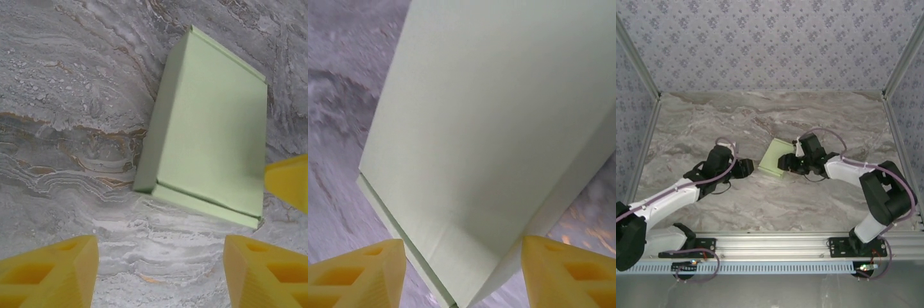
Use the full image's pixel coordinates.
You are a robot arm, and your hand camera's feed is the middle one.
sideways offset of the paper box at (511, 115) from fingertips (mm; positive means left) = -16
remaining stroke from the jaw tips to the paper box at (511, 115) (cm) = 1.4
